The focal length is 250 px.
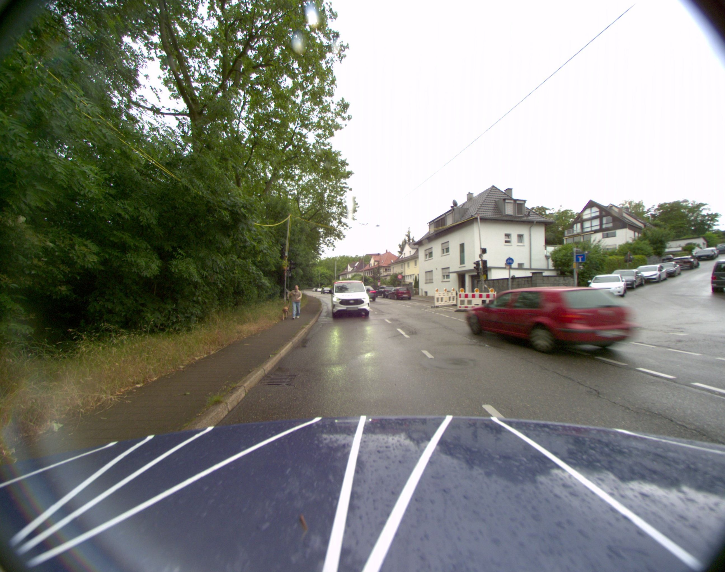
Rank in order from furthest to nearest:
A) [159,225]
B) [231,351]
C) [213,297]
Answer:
[213,297] > [231,351] > [159,225]

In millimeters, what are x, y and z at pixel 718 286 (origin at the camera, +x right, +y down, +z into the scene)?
(21945, -154, 15757)

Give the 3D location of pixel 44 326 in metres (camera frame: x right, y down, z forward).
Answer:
(-7.32, 0.88, 5.84)

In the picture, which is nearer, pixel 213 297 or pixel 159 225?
pixel 159 225

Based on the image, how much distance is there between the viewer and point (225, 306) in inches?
384

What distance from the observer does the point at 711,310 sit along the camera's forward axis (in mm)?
11182

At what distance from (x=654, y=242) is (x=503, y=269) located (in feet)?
105

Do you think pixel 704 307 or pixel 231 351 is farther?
pixel 704 307

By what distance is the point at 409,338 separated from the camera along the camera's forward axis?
821cm

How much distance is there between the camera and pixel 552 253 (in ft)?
69.2

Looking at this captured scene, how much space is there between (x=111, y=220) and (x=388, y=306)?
17.6 metres

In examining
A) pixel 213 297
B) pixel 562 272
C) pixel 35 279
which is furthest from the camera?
pixel 562 272

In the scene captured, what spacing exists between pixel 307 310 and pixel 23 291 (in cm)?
1295

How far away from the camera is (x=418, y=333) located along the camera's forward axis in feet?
29.4

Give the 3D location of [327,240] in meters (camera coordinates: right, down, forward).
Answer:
(-4.27, -5.76, 30.21)

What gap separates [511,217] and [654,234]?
27837 millimetres

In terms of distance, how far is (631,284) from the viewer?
20.4m

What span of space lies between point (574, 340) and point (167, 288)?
31.4 ft

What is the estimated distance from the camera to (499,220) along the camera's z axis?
77.9 feet

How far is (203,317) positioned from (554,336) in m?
9.96

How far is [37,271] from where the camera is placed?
379 cm

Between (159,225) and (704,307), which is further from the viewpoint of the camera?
(704,307)

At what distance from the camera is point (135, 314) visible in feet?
19.1
